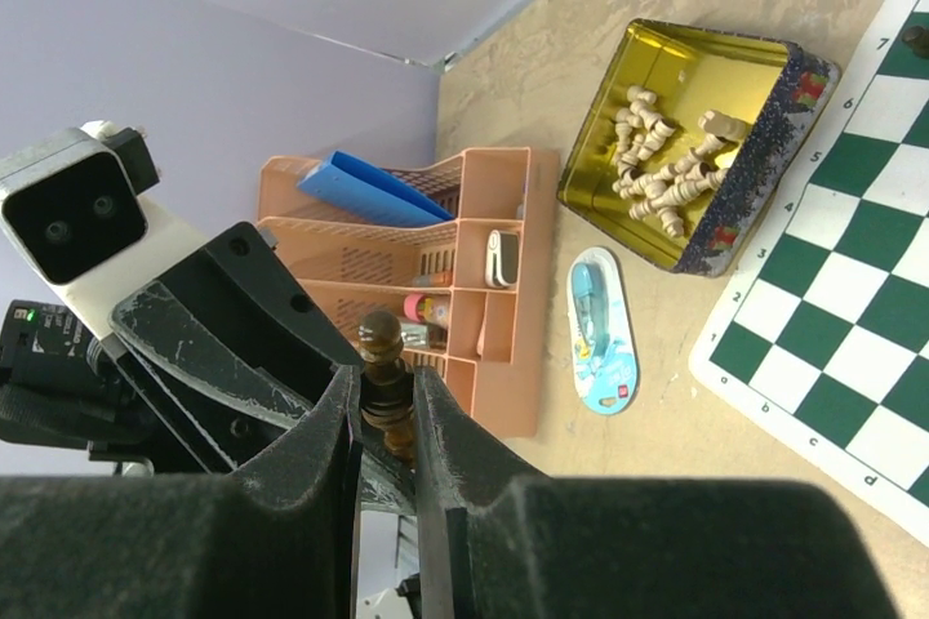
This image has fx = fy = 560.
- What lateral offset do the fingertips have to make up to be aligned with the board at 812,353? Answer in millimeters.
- 290 mm right.
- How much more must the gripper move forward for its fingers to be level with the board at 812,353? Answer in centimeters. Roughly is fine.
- 14 cm in the pointing direction.
